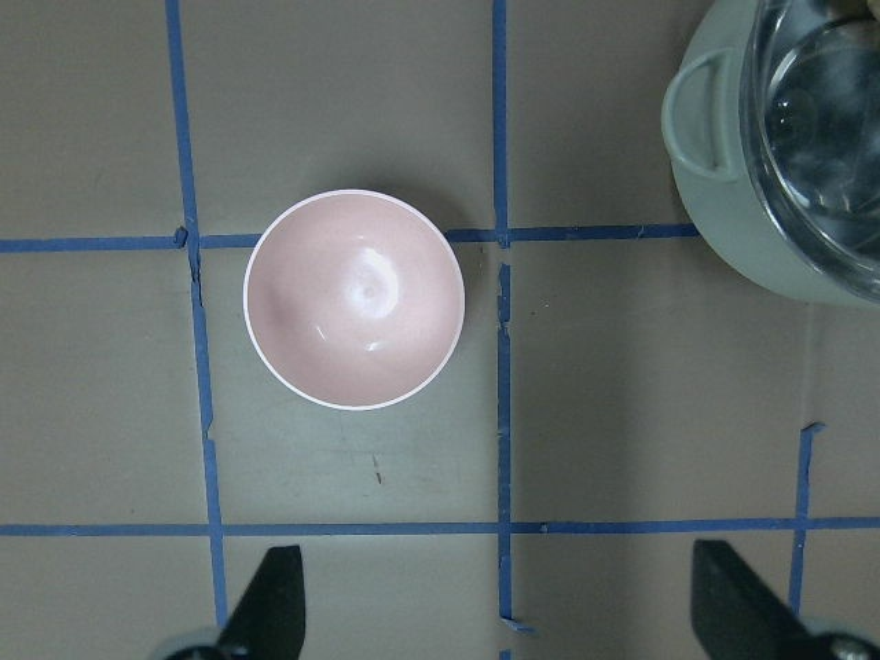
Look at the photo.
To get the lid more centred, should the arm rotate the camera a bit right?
yes
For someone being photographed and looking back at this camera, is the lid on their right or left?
left
